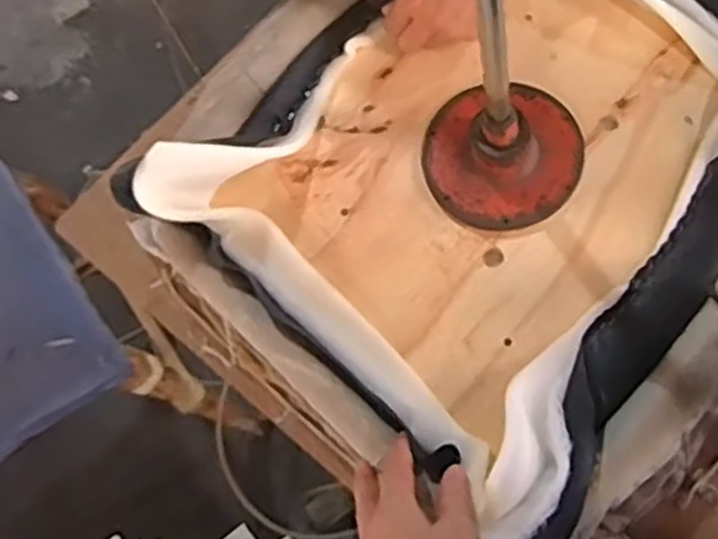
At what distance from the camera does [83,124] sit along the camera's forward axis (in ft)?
7.355

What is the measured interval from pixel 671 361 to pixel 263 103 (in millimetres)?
452

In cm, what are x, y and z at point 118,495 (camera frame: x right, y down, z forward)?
(-56.1, 53.7, 213.7)

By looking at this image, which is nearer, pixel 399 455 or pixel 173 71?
pixel 399 455

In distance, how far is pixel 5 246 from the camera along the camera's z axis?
1253mm

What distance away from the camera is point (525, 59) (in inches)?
29.28

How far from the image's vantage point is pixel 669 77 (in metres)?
0.709

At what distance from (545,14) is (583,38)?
5.0cm

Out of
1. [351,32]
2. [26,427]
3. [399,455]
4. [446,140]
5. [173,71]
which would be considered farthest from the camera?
[173,71]

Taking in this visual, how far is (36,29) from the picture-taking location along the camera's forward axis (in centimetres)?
233.4

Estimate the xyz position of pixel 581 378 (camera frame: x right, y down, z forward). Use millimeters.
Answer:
(177, 87, 620)

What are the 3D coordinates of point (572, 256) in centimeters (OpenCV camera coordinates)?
(18.5, -1.0, 67.1)

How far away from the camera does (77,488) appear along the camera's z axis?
206.7 cm

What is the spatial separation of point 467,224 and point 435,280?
0.057 metres

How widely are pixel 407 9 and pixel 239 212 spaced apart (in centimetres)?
23.7

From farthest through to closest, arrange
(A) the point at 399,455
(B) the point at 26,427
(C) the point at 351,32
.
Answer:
(B) the point at 26,427, (C) the point at 351,32, (A) the point at 399,455

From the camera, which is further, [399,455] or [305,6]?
[305,6]

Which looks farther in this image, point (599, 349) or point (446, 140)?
point (446, 140)

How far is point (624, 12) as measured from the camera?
2.411 ft

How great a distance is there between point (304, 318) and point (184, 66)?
174.8cm

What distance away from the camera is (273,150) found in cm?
72.6

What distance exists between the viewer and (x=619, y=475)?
2.056ft

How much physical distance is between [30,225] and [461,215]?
0.849 meters
